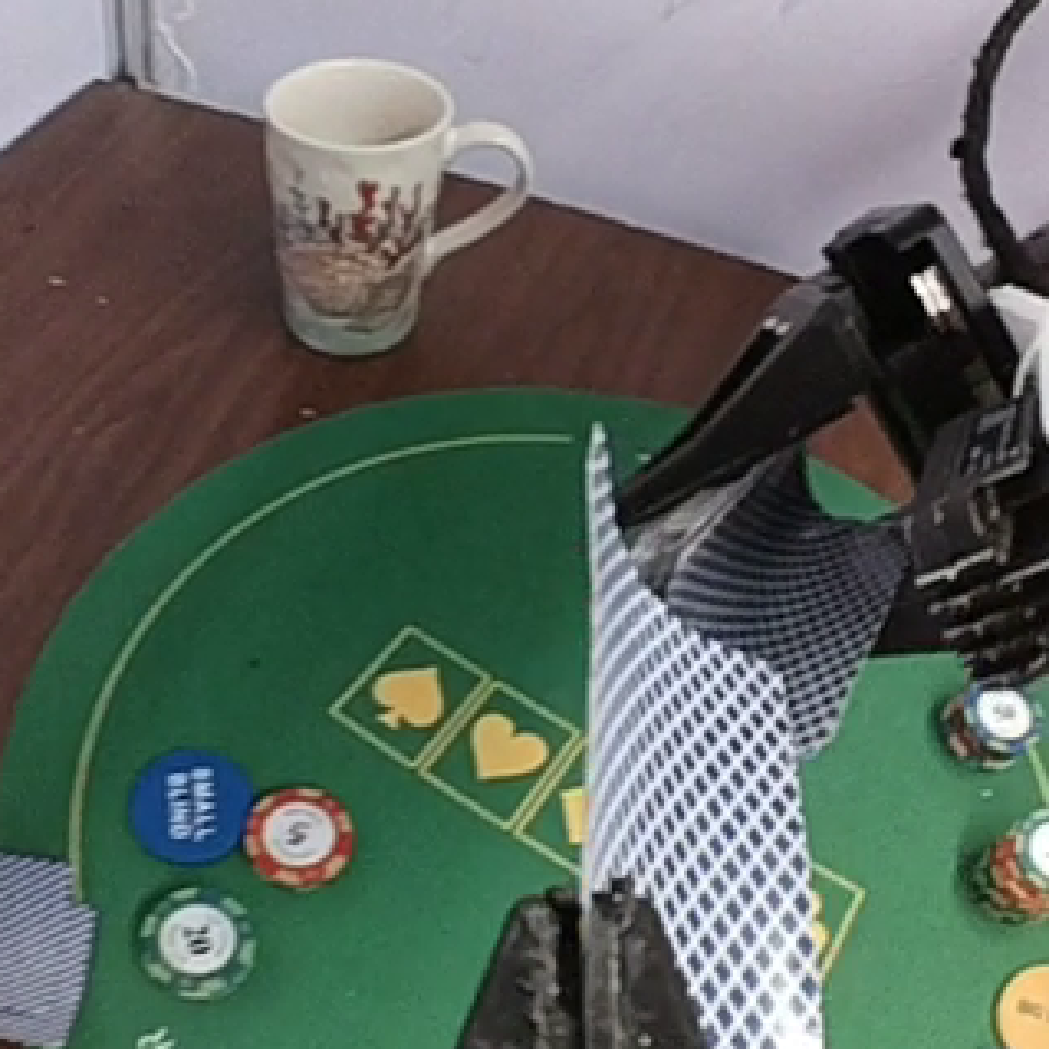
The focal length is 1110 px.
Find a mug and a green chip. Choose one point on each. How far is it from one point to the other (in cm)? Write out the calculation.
Mug: at (340, 244), depth ≈ 53.5 cm
Green chip: at (195, 942), depth ≈ 33.9 cm
Gap across the image ≈ 26.4 cm
Depth gap = 53.5 − 33.9 = 19.6 cm
Straight-line distance = √(gap across the image² + depth gap²) = √(26.4² + 19.6²) = 32.9 cm
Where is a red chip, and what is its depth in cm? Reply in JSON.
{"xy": [297, 836], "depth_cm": 38.1}
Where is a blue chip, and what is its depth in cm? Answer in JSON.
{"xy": [189, 794], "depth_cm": 39.0}
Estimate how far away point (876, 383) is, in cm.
22.8
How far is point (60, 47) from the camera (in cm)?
73.0
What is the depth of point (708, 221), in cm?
77.4
